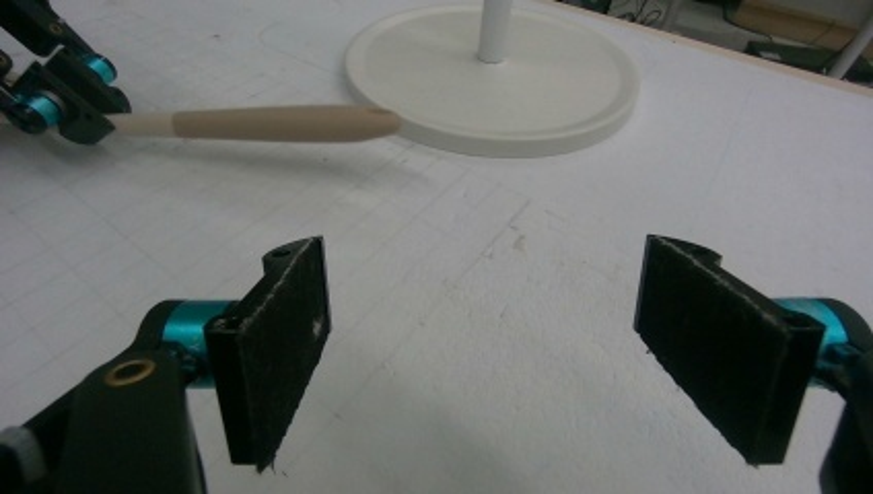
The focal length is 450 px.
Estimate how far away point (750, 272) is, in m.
0.207
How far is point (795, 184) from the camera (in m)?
0.253
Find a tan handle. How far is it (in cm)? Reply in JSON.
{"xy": [283, 124], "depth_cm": 22.1}
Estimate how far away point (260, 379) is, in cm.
6.9
